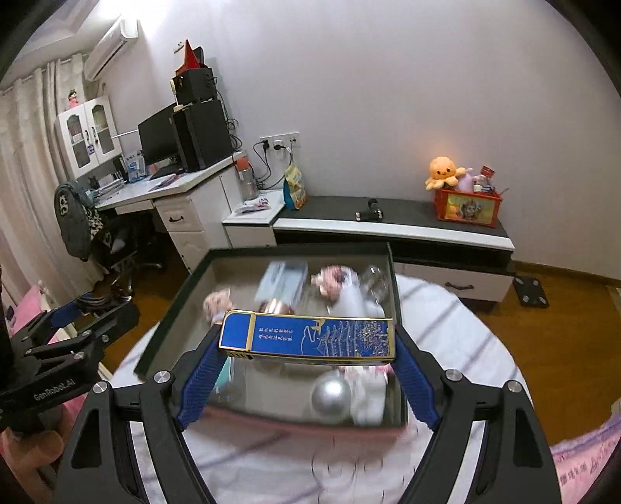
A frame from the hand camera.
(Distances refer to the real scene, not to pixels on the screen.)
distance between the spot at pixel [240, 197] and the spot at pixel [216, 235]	30 centimetres
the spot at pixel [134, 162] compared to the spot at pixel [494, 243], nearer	The spot at pixel [494, 243]
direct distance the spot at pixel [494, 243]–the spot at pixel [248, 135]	144 centimetres
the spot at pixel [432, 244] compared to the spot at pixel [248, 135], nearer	The spot at pixel [432, 244]
